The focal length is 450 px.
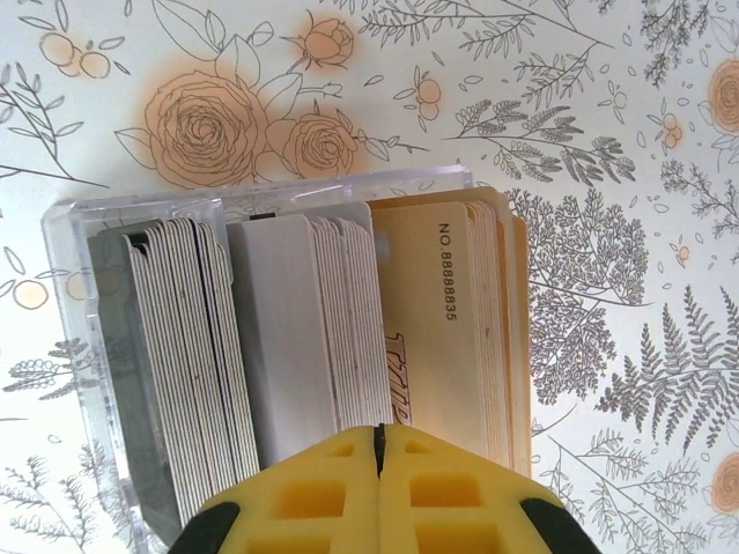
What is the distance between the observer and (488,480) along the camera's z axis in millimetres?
68

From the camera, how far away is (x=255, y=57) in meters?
0.161

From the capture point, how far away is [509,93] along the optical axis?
0.656 feet

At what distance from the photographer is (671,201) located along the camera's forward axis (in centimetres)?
24.3

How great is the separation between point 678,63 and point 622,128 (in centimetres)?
5.3

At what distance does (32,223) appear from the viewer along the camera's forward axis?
0.142 meters

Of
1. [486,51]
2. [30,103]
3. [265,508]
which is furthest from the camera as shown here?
[486,51]

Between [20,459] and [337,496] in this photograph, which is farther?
[20,459]

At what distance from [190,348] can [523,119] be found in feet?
0.580

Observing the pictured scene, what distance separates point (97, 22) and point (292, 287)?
0.120 m

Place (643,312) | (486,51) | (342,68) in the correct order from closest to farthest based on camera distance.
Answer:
(342,68) → (486,51) → (643,312)

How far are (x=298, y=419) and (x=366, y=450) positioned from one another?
0.025 m

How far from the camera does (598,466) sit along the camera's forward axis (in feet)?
0.794

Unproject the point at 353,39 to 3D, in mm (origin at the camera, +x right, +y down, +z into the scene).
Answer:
(-6, -91, 173)

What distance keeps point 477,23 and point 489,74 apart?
2.1 centimetres

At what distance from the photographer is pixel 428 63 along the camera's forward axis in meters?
0.185

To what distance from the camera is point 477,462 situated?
74mm

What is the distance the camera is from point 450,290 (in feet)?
0.338

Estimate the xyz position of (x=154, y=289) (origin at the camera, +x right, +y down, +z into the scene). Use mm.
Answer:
(-42, 2, 87)

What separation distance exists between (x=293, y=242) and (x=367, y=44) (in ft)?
0.387

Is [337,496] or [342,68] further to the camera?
[342,68]

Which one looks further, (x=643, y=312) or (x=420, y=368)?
(x=643, y=312)

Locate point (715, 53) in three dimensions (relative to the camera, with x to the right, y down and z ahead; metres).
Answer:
(0.190, -0.122, 0.244)
